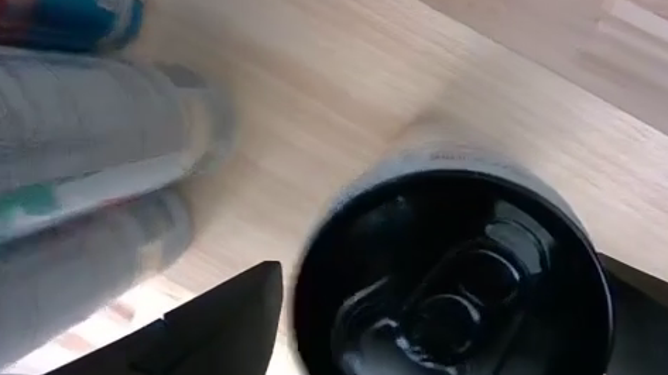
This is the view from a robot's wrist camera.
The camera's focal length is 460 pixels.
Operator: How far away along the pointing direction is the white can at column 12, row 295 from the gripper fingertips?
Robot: approximately 1 inch
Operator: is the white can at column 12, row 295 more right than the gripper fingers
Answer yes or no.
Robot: no
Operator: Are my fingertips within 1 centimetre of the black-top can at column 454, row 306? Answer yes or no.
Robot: no
